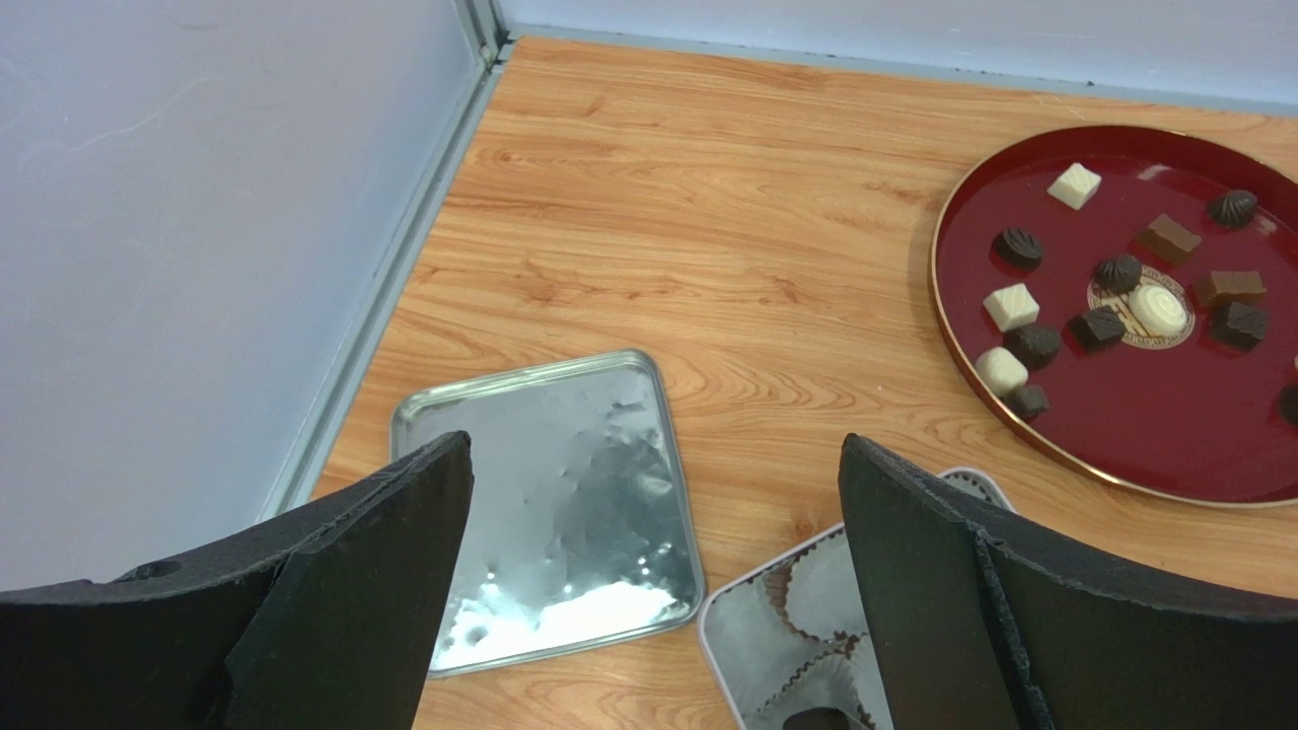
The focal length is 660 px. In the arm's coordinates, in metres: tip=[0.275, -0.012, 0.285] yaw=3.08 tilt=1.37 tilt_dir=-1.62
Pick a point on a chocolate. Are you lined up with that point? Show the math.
Chocolate: pixel (1035, 344)
Where the gripper would land if lowered vertically: (678, 622)
Gap right in the picture ~ 0.239 m
Gap up in the picture ~ 0.172 m
Picture right, in the arm's axes = (cos(yaw), sin(yaw)) = (cos(3.08), sin(3.08)) = (-0.998, 0.062)
Picture up, in the arm's axes = (-sin(yaw), cos(yaw)) = (-0.062, -0.998)
Move = gap right * picture right + gap up * picture up = 0.239 * (-0.998, 0.062) + 0.172 * (-0.062, -0.998) = (-0.249, -0.157) m
Target = tip + move = (0.275, -0.012) + (-0.249, -0.157) = (0.026, -0.169) m
Length of the move = sqrt((-0.249)**2 + (-0.157)**2) = 0.294 m
Lined up (within 0.02 m)? 0.294 >= 0.02, so no
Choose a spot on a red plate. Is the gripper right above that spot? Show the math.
Red plate: pixel (957, 335)
Where the gripper would land if lowered vertically: (678, 622)
Gap right in the picture ~ 0.197 m
Gap up in the picture ~ 0.189 m
Picture right, in the arm's axes = (cos(yaw), sin(yaw)) = (cos(3.08), sin(3.08)) = (-0.998, 0.062)
Picture up, in the arm's axes = (-sin(yaw), cos(yaw)) = (-0.062, -0.998)
Move = gap right * picture right + gap up * picture up = 0.197 * (-0.998, 0.062) + 0.189 * (-0.062, -0.998) = (-0.208, -0.176) m
Target = tip + move = (0.275, -0.012) + (-0.208, -0.176) = (0.067, -0.188) m
Length of the move = sqrt((-0.208)**2 + (-0.176)**2) = 0.272 m
Lined up (within 0.02 m)? 0.272 >= 0.02, so no
